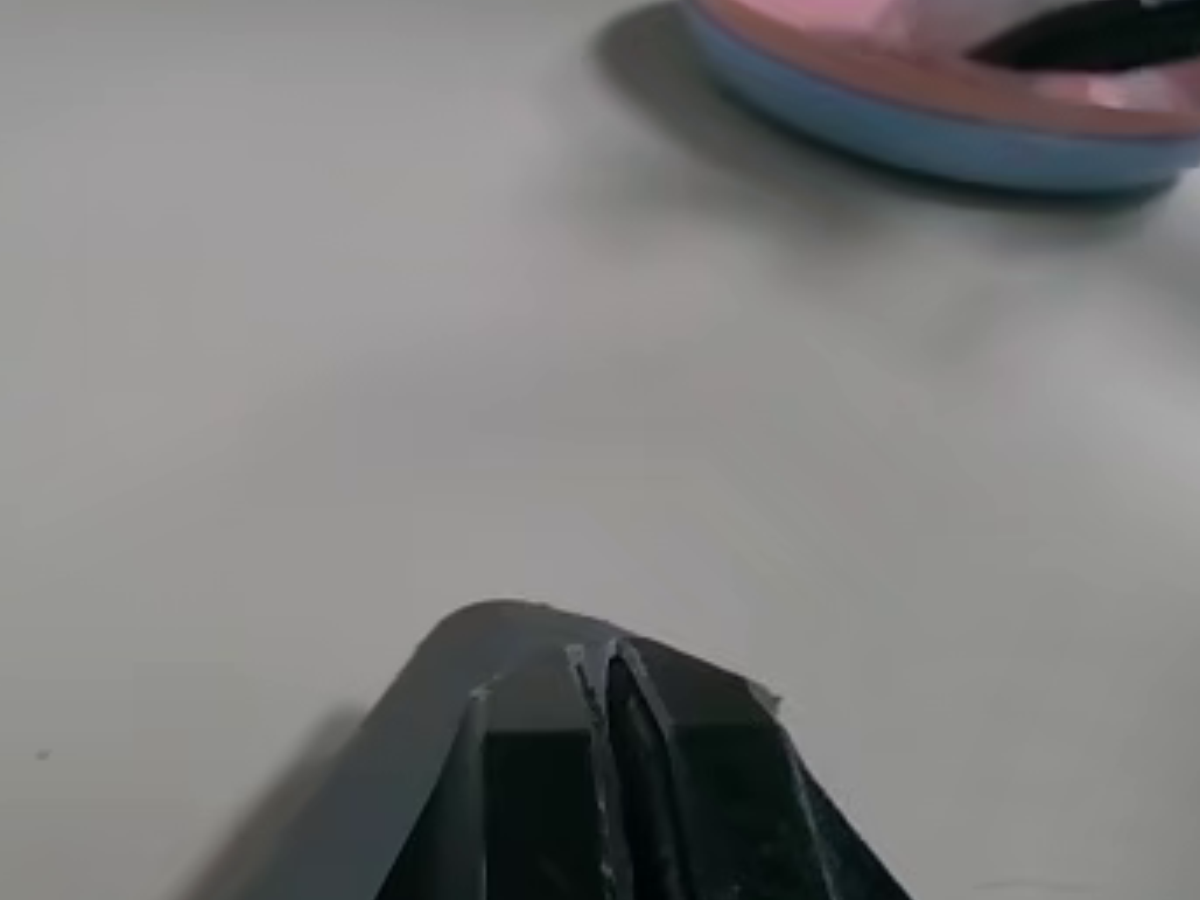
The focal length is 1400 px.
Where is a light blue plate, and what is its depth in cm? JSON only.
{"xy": [953, 148], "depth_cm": 38.9}
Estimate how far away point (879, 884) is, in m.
0.070
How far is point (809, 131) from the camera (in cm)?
41.6
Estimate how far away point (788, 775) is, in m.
0.075
